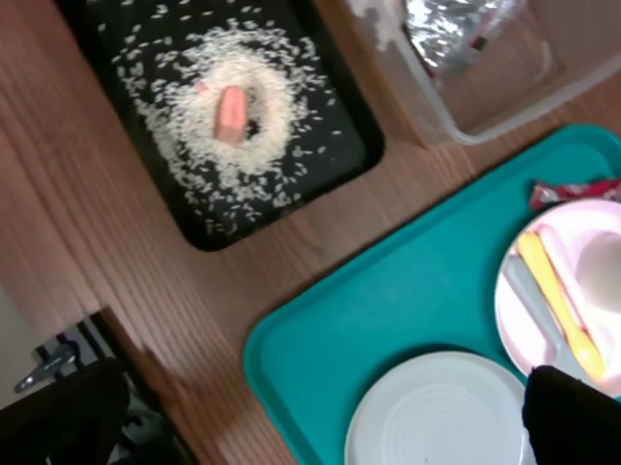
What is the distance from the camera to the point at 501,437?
39.1cm

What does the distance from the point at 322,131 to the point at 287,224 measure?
91 millimetres

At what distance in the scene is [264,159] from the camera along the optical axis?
382 mm

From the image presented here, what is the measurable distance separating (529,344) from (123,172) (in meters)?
0.41

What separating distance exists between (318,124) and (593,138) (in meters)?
0.26

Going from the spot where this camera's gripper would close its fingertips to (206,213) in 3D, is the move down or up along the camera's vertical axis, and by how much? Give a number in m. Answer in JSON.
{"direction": "up", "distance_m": 0.051}

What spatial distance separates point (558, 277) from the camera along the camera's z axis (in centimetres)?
38.2

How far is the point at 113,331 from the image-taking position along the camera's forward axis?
1.269 ft

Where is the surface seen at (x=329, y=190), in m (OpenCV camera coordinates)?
(0.018, -0.038, 0.386)

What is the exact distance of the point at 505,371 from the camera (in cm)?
38.6

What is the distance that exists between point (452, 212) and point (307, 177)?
13.8 centimetres

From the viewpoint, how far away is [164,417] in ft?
1.28

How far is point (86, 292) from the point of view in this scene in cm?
38.5

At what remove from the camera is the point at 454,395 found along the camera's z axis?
15.30 inches

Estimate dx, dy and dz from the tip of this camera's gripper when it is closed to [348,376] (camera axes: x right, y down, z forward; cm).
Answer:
(3.3, 10.0, 29.4)

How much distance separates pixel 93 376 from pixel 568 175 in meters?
0.43

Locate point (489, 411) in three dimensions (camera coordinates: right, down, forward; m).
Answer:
(0.170, 0.170, 0.390)

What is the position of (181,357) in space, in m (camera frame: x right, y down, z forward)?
(-0.118, 0.114, 0.389)

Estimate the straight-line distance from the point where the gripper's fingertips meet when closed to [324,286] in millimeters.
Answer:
284

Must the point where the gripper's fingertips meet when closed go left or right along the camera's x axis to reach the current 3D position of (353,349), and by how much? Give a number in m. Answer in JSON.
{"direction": "right", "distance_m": 0.037}

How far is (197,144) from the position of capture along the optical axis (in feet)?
1.25

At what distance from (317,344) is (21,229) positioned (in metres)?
0.28
